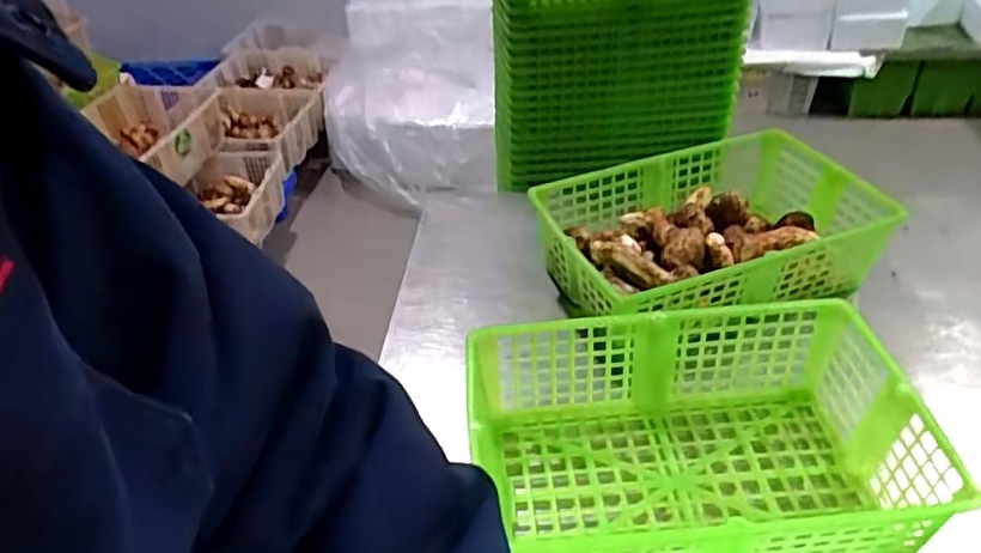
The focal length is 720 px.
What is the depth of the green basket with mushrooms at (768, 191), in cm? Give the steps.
Edge pixels: (539, 238), (905, 207)
Real size ≈ 42.4 cm
Size in the image = √((905 − 539)² + (238 − 207)²) = 367 px
Depth = focal length × real size / size in the image = 720 × 42.4 / 367 = 83.2 cm
